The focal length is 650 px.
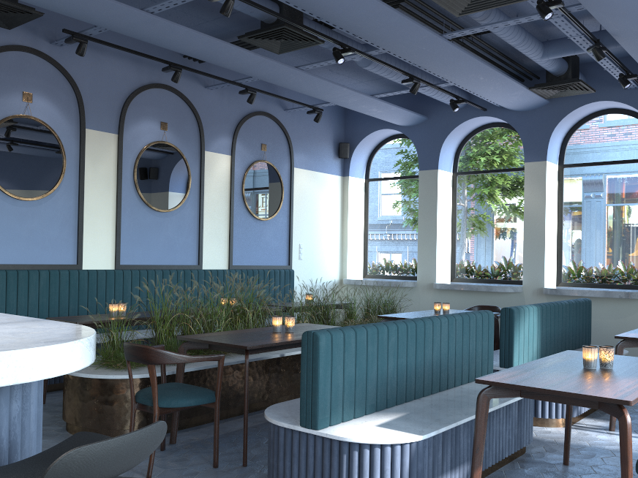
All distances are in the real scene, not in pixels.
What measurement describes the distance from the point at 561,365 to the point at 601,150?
19.6 ft

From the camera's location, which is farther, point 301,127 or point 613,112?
point 301,127

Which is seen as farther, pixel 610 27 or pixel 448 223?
pixel 448 223

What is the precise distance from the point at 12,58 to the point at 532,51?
17.6ft

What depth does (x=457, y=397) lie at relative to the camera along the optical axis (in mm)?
4158

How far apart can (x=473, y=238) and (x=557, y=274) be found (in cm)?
136

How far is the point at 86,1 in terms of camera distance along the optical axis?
5369 mm

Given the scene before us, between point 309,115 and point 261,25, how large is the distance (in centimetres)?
372

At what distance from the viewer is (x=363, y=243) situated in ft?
36.2

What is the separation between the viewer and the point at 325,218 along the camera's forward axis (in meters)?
10.4

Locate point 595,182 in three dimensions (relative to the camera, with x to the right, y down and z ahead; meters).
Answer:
(3.70, -0.76, 8.82)

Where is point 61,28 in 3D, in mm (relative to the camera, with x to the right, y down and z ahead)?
(-2696, -2212, 6767)

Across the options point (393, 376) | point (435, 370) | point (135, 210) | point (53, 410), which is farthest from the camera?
point (135, 210)

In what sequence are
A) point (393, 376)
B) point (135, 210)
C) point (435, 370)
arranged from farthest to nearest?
1. point (135, 210)
2. point (435, 370)
3. point (393, 376)

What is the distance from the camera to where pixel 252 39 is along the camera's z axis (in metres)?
6.37

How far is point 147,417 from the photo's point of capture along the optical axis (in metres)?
4.61

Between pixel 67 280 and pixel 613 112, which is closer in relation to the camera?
pixel 67 280

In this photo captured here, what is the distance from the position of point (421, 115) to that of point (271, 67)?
3206mm

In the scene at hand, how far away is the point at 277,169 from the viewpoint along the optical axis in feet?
30.9

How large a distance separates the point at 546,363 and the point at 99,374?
2.96 meters

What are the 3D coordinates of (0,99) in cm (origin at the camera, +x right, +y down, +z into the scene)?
(-310, -136, 625)

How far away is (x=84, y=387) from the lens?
4.57 metres

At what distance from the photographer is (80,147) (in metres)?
6.91
